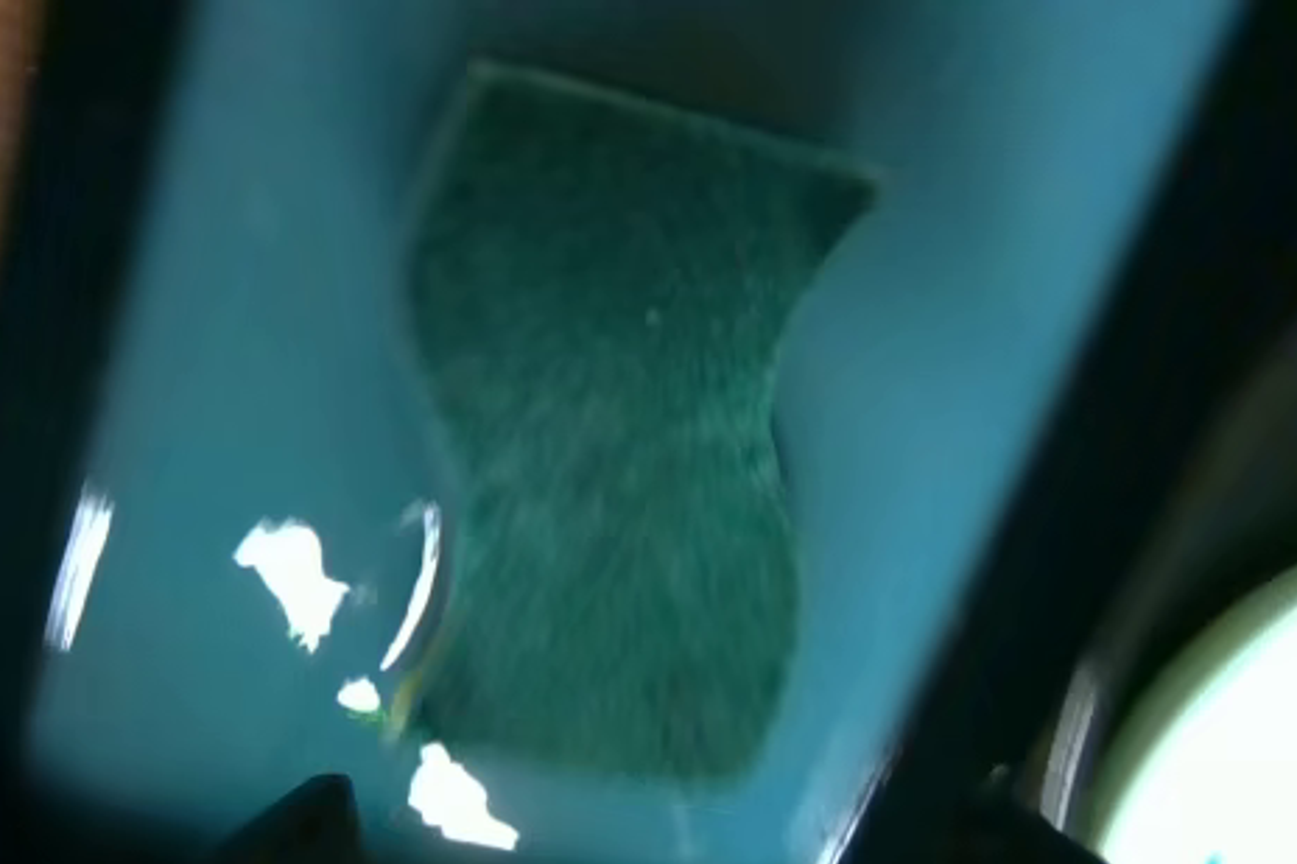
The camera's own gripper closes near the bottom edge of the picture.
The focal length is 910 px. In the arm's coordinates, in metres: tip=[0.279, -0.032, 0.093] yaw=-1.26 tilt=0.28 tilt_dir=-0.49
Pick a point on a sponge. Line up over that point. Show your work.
Sponge: at (621, 532)
Spot straight below the gripper: (557, 559)
Error right in the picture ≈ 0.013 m
Error up in the picture ≈ 0.005 m
Picture right, in the arm's axes = (cos(yaw), sin(yaw)) = (cos(-1.26), sin(-1.26)) = (0.306, -0.952)
Picture up, in the arm's axes = (-sin(yaw), cos(yaw)) = (0.952, 0.306)
Move = error right · picture right + error up · picture up = 0.013 · (0.306, -0.952) + 0.005 · (0.952, 0.306) = (0.009, -0.011) m
Target = tip + move = (0.279, -0.032) + (0.009, -0.011) = (0.288, -0.043) m
Distance to move = √(0.009² + (-0.011)²) = 0.014 m
Lined up to begin with (within 0.02 m)? 0.014 < 0.02, so yes
